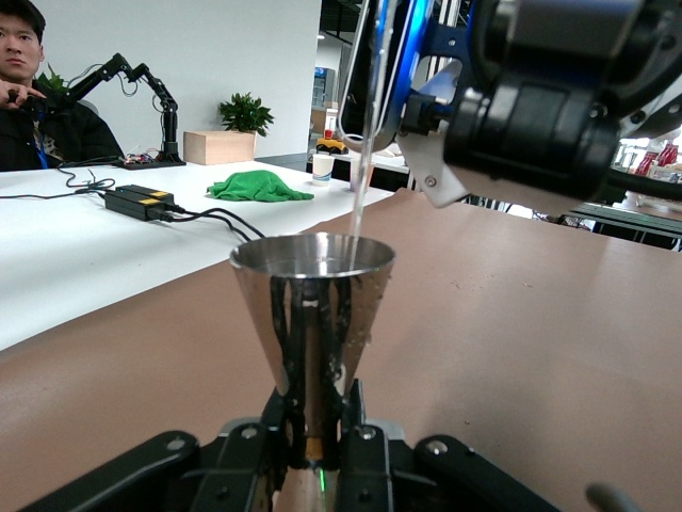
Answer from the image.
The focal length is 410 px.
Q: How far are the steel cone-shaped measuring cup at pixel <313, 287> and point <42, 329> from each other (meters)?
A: Looks like 0.41 m.
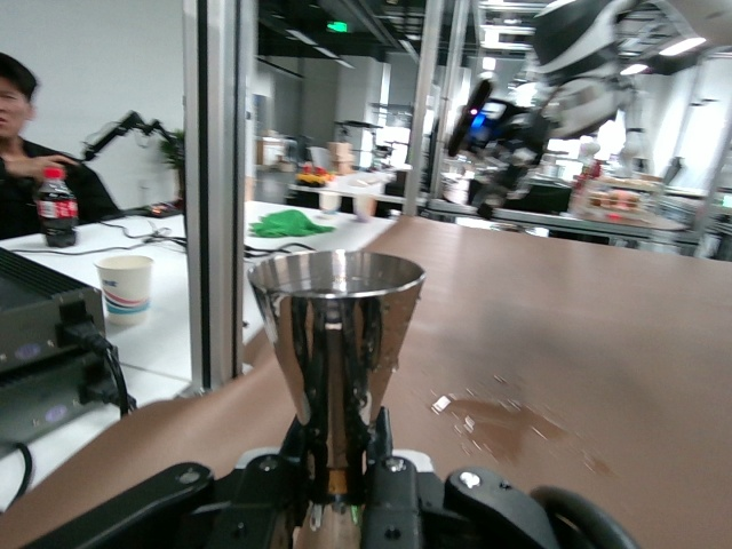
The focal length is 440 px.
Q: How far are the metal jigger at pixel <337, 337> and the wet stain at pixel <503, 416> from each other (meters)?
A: Looks like 0.41 m.
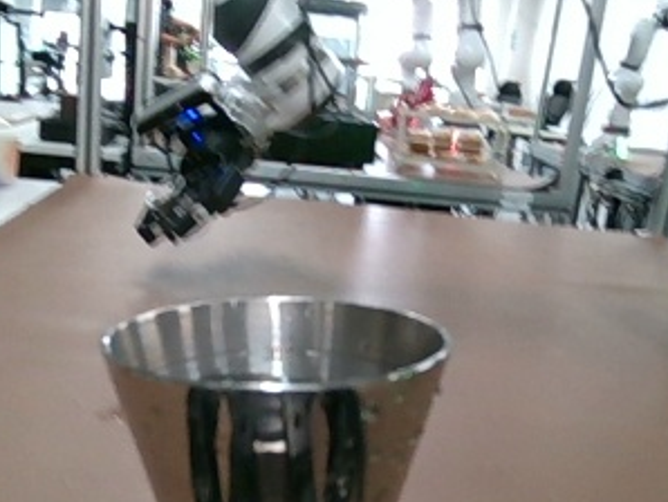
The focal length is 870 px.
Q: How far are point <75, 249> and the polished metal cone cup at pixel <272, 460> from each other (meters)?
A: Looks like 1.07 m.
